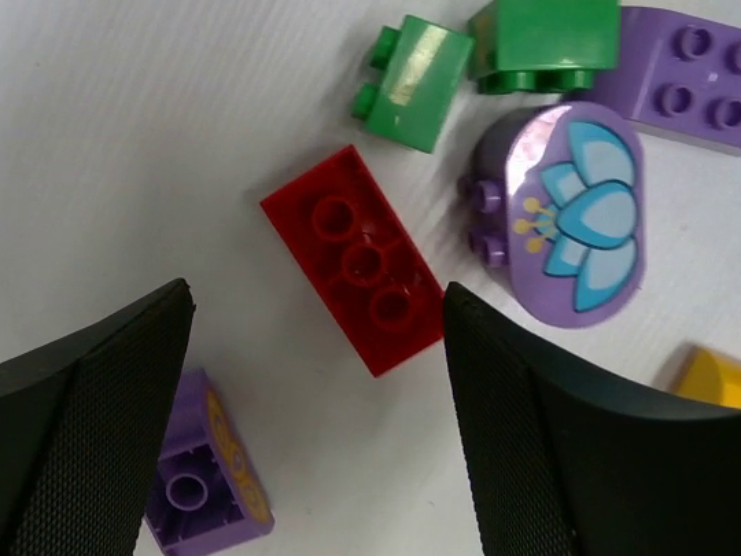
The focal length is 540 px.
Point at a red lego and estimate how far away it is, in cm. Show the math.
Position in the image: (364, 261)
Opposite edges: (305, 173), (417, 352)
Apparent span = sqrt((417 - 305)**2 + (352 - 173)**2) = 211 px
Physical span ~ 6.3 cm
Depth = focal length * physical span / apparent span = 540 * 6.3 / 211 = 16.1 cm
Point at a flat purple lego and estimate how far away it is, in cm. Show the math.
Position in the image: (686, 76)
Opposite edges: (669, 137), (699, 18)
Apparent span = sqrt((699 - 669)**2 + (137 - 18)**2) = 123 px
Physical span ~ 3.3 cm
Depth = focal length * physical span / apparent span = 540 * 3.3 / 123 = 14.5 cm
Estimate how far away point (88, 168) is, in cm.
17.2
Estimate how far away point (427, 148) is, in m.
0.142
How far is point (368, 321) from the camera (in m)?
0.161
